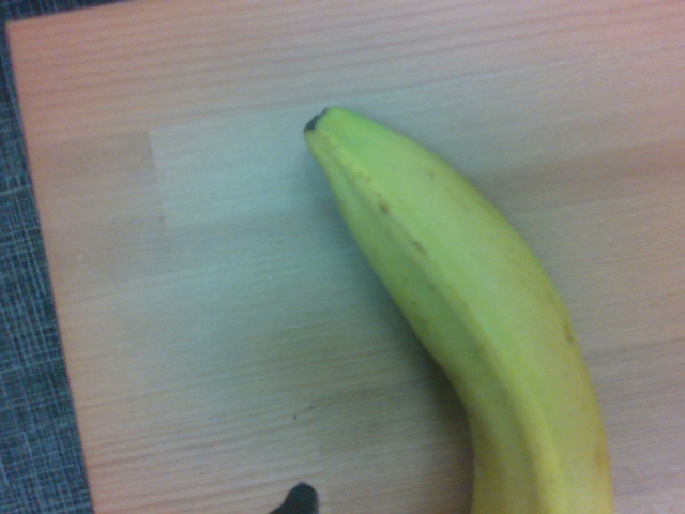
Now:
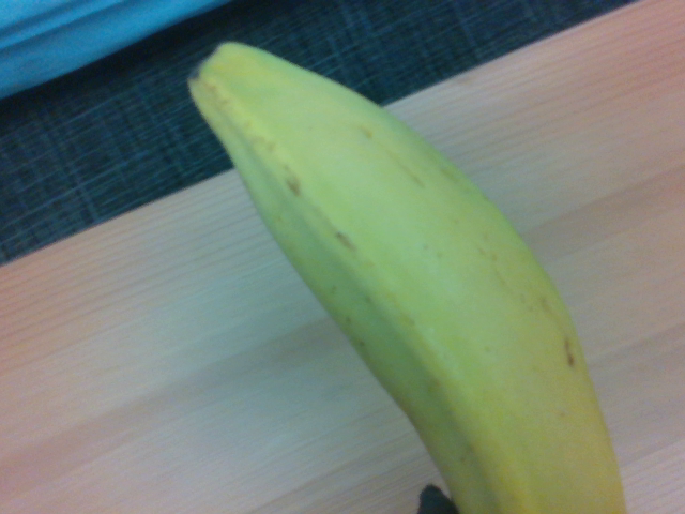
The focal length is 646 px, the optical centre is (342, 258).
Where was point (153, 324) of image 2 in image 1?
[470, 85]
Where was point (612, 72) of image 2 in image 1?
out of view
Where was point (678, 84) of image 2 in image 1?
out of view
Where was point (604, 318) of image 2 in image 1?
out of view
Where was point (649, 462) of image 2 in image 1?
out of view
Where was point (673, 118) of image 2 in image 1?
out of view
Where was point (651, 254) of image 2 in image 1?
out of view
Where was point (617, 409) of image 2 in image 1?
out of view
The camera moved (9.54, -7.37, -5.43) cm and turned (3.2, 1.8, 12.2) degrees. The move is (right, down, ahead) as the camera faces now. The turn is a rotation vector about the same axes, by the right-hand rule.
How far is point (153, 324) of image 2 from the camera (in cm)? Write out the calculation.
In image 1: (470, 85)
Lens distortion: small
Corrected for the turn = (470, 85) rotated by (-3.2, -1.8, -12.2) degrees = (413, 103)
Parallax in x = 413 − 153 = 260 px
Pixels from centre = 413 − 342 = 71 px
Depth = (focal length × move right − pixels from centre × move ahead) / parallax = (646 × 9.54 − 71 × (-5.43)) / 260 = (6162.84 − (-385.53)) / 260 = 6548.37 / 260 = 25.2 cm
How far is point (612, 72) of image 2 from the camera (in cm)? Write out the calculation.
In image 1: out of view, so can't triangulate
Depth by eye ≈ 26.3 cm
